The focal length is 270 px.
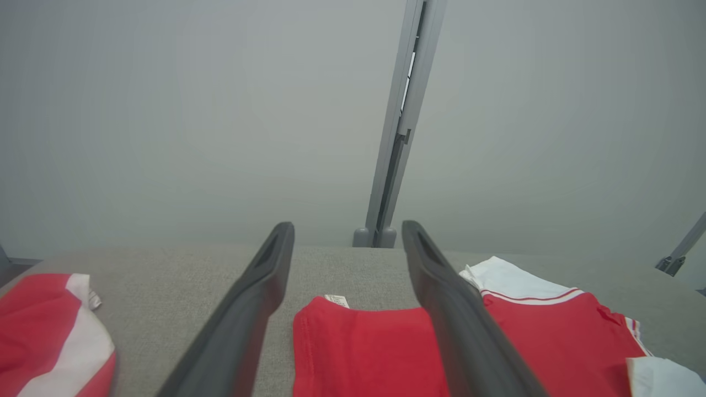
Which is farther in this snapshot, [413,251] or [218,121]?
[218,121]

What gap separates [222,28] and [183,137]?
222 mm

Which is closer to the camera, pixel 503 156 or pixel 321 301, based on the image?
pixel 321 301

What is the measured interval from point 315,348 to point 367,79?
1.597ft

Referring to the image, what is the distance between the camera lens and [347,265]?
0.374 m

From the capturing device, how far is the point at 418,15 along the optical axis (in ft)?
1.622

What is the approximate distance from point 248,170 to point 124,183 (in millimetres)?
275

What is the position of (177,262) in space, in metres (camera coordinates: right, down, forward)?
(-0.221, 0.065, 0.336)

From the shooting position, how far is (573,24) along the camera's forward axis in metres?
0.518

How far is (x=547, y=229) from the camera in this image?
0.760m

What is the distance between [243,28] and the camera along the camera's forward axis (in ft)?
1.538

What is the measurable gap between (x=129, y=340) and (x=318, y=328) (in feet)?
0.551

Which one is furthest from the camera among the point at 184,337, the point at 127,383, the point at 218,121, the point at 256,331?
the point at 218,121

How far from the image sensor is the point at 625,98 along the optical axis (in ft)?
1.955

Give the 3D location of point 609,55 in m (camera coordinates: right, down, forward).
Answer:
(0.555, -0.335, 0.551)

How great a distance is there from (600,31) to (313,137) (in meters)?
0.639

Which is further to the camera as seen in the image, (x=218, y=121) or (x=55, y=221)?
(x=55, y=221)

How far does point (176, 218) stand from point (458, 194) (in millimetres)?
689

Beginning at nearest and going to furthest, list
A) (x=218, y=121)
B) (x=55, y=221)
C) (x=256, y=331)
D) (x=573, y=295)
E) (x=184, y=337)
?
(x=256, y=331), (x=184, y=337), (x=573, y=295), (x=218, y=121), (x=55, y=221)

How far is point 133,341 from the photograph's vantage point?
229mm

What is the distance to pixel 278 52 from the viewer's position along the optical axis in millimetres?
493

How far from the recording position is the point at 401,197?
67.8 cm

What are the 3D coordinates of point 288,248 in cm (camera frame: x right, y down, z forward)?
(-2.3, 1.4, 9.6)
